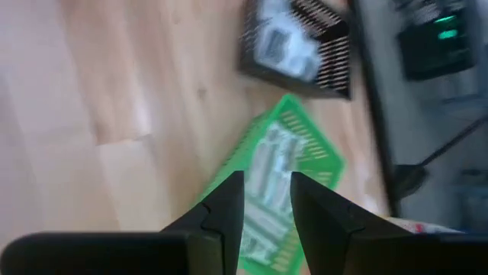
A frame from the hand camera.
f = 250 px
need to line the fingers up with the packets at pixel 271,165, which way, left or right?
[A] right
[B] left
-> [A]
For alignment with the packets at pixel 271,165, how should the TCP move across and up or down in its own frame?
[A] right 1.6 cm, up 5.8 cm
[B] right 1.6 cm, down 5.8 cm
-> [B]
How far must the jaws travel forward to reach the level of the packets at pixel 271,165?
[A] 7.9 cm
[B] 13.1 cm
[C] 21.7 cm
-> [B]
